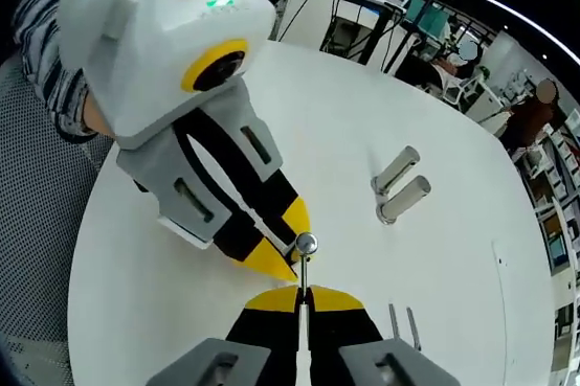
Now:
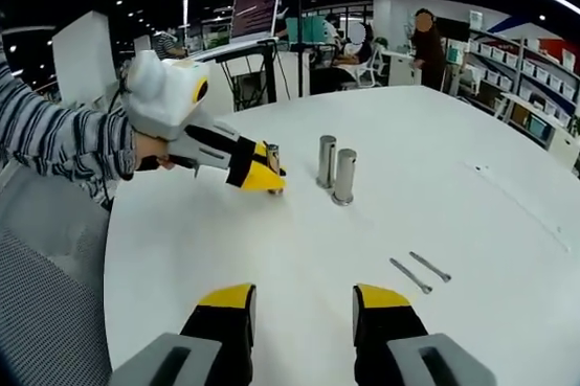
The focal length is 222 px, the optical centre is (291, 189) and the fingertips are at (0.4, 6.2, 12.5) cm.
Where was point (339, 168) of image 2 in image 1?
[405, 189]
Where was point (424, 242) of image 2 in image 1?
[422, 302]
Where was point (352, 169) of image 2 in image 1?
[416, 199]
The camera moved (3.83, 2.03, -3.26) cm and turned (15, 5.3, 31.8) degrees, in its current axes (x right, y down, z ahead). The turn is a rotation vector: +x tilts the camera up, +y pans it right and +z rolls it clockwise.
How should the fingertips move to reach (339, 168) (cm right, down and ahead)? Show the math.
Same point in image 1: (405, 189)
Lens distortion: too large to triangulate
Depth by eye ≈ 23.3 cm
Right of the camera = (x − centre x) × depth ÷ focal length = (339 − 291) × 23.3 ÷ 222 = 5.0 cm
Down from the camera = (y − centre y) × depth ÷ focal length = (168 − 189) × 23.3 ÷ 222 = -2.2 cm
Offset = (right, down, depth) − fingertips = (5.0, -2.2, 23.3) − (0.4, 6.2, 12.5) = (4.6, -8.4, 10.8) cm
Would closing now pinch that exact spot? no
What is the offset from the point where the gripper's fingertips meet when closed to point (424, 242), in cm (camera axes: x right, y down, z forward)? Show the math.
Same point in image 1: (422, 302)
Lens distortion: too large to triangulate
Depth by eye ≈ 20.2 cm
Right of the camera ≈ 14.2 cm
Down from the camera ≈ 5.7 cm
Offset = (right, down, depth) − fingertips = (14.2, 5.7, 20.2) − (0.4, 6.2, 12.5) = (13.8, -0.5, 7.7) cm
Would closing now pinch that exact spot? no
